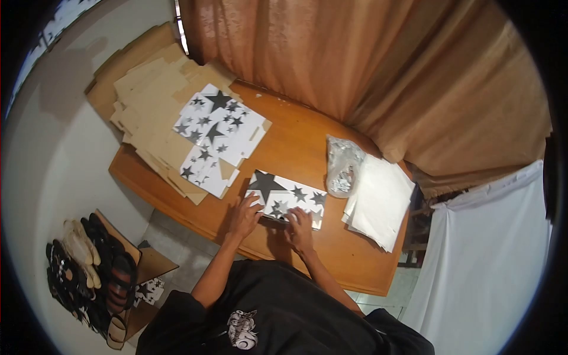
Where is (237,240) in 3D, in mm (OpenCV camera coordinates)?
(-115, 174, 482)

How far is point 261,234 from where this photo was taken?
67.0cm

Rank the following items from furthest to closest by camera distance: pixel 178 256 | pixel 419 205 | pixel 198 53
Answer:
pixel 419 205, pixel 178 256, pixel 198 53

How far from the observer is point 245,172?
735mm

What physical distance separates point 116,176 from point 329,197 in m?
1.053

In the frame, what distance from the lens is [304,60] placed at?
0.597 meters

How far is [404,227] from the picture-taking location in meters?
0.742

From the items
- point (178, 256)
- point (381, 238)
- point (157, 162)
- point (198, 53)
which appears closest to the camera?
point (157, 162)

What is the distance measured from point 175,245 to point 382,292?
1.415 meters

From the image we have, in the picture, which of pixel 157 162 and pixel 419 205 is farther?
pixel 419 205

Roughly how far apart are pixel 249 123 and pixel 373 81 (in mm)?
554

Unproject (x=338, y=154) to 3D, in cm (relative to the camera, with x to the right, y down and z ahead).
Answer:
(26.5, -10.4, 77.7)

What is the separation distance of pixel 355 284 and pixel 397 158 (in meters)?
0.676

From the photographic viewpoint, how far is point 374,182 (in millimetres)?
781

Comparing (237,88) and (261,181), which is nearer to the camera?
(261,181)

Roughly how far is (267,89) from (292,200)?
603 millimetres

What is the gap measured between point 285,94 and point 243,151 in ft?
1.298

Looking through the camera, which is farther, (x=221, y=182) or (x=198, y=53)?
(x=198, y=53)

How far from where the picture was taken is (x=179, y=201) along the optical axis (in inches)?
25.58

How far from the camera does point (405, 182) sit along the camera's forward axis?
826 millimetres

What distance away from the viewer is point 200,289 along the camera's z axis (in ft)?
1.114

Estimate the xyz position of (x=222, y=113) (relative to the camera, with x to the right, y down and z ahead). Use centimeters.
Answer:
(-24.4, -28.0, 73.4)

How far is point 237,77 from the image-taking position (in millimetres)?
851
